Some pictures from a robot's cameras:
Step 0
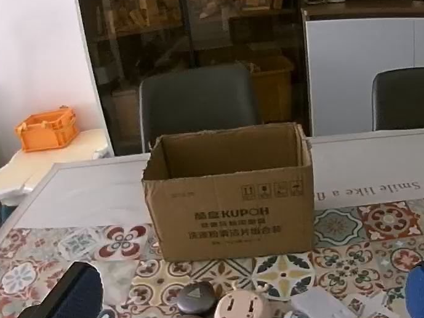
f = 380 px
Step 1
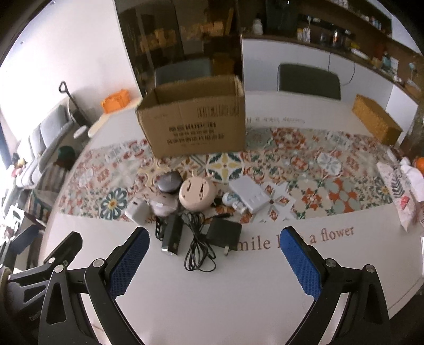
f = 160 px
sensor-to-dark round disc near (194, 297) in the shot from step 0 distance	460 millimetres
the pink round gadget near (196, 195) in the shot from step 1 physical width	68 millimetres
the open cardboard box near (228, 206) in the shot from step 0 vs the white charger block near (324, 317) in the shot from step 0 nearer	The white charger block
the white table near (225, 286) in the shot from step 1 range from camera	221 millimetres
